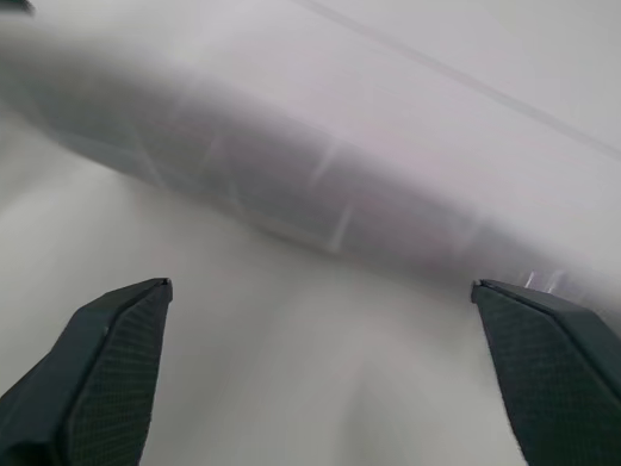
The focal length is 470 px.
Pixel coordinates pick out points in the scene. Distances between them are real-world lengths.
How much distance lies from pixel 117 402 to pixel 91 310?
15 mm

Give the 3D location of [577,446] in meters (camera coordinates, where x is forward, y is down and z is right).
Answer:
(0.067, 0.030, 0.038)

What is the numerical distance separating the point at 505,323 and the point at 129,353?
0.221 feet

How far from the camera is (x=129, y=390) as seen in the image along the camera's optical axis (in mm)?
72

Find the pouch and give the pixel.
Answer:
[262,167]

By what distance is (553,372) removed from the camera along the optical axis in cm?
7.3

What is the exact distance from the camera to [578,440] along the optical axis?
0.067 m

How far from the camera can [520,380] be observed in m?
0.083

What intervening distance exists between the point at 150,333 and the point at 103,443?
27mm

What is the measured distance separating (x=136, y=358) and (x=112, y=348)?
0.011m

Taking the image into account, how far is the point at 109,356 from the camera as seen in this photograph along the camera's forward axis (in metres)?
0.065

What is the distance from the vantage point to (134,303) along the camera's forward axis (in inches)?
3.11

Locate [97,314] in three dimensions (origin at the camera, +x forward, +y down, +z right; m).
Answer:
(0.071, 0.013, -0.033)

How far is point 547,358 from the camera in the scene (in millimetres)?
75

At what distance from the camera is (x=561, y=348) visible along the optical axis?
71 mm
